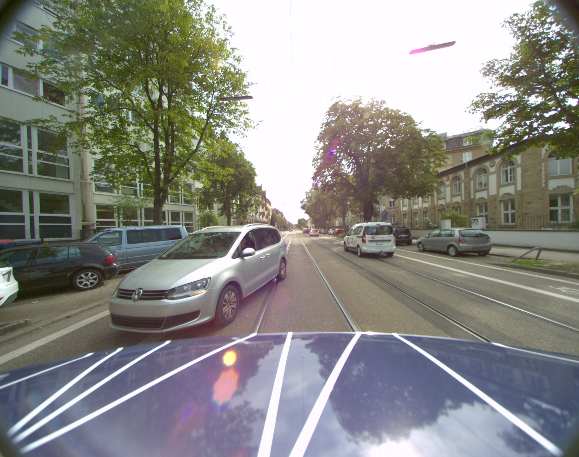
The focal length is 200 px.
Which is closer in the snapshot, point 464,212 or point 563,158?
point 563,158

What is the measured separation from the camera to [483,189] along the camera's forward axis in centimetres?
2041

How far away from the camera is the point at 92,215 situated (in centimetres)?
1667

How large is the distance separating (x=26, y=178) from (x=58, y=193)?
1.36 meters

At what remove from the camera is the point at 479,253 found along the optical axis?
9620 millimetres

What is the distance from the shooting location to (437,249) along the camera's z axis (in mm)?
11148

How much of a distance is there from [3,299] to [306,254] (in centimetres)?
1144

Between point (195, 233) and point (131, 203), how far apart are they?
883 cm

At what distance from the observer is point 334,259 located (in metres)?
10.8

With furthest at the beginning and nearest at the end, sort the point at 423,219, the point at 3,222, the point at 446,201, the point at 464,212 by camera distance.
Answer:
the point at 423,219 > the point at 446,201 > the point at 464,212 > the point at 3,222

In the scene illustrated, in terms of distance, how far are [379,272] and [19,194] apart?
2088 centimetres

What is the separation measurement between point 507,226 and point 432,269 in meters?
17.3

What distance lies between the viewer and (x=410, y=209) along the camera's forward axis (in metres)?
32.8

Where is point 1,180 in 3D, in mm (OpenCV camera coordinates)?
(-15108, -2621, 10621)

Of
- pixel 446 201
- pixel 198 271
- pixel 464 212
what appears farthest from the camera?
pixel 446 201

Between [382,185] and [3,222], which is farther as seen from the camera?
[382,185]

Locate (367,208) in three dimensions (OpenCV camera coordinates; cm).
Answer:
(898, -265, 2389)

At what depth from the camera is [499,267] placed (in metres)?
7.78

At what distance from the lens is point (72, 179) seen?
1296cm

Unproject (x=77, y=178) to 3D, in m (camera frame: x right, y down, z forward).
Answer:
(-13.77, -3.38, 13.14)

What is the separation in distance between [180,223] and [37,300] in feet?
79.7

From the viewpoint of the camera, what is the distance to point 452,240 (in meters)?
10.2

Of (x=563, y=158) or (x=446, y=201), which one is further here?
(x=446, y=201)
